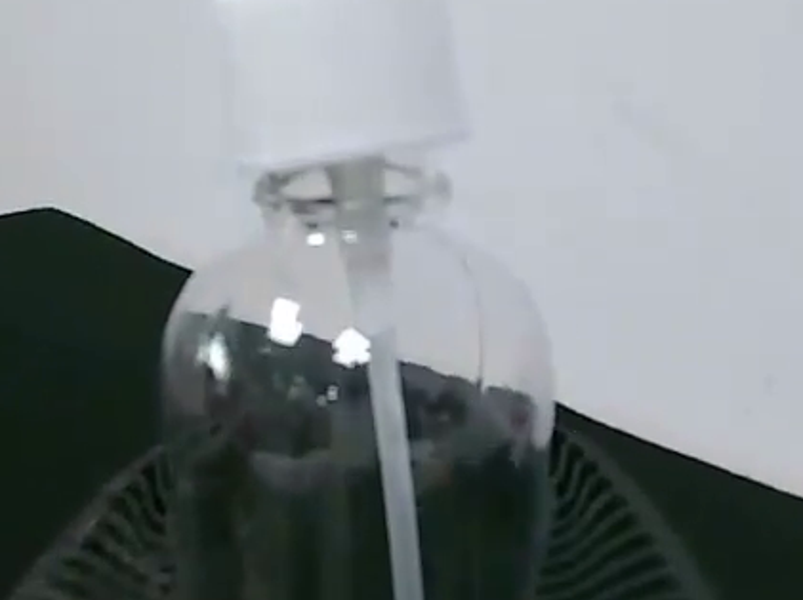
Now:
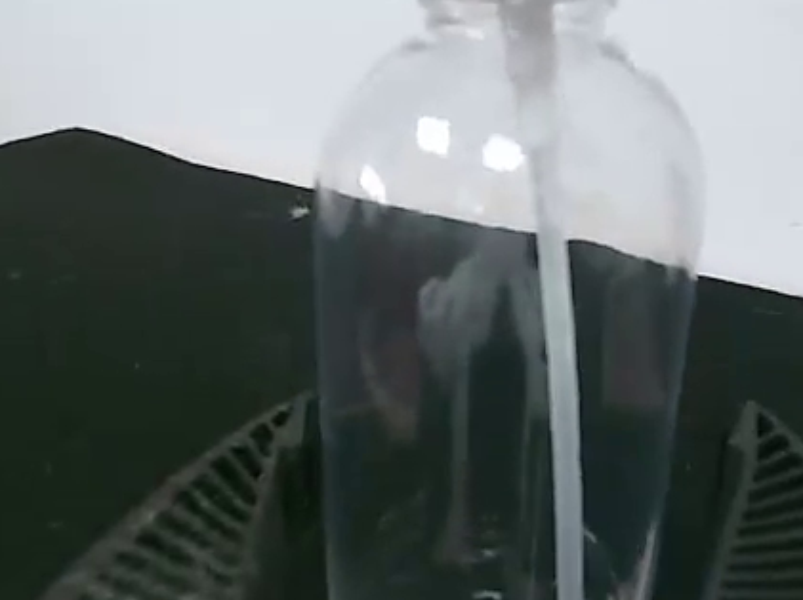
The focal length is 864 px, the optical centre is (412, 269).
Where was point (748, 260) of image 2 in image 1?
[683, 427]
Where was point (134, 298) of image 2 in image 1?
[84, 422]
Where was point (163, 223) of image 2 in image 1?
[118, 335]
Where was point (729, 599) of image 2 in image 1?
on the gripper
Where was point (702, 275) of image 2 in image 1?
[640, 438]
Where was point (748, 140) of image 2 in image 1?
[690, 315]
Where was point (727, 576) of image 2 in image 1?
on the gripper
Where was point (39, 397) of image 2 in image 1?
out of view
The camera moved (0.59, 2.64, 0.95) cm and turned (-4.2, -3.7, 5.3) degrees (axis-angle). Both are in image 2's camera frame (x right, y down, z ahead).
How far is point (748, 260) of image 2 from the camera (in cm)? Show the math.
In image 1: (683, 427)
Lens distortion: small
With the camera's turn undone = (683, 427) rotated by (4.2, 3.7, -5.3) degrees = (753, 337)
Parallax in y = 337 − 260 = 77 px
Pixels from centre = 337 − 269 = 68 px
Depth = (focal length × move down − pixels from centre × move ahead) / parallax = (864 × 2.64 − 68 × 0.95) / 77 = (2280.96 − 64.6) / 77 = 2216.36 / 77 = 28.8 cm
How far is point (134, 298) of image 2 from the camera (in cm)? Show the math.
In image 1: (84, 422)
Lens distortion: small
With the camera's turn undone = (84, 422) rotated by (4.2, 3.7, -5.3) degrees = (162, 381)
Parallax in y = 381 − 298 = 83 px
Pixels from centre = 381 − 269 = 112 px
Depth = (focal length × move down − pixels from centre × move ahead) / parallax = (864 × 2.64 − 112 × 0.95) / 83 = (2280.96 − 106.4) / 83 = 2174.56 / 83 = 26.2 cm
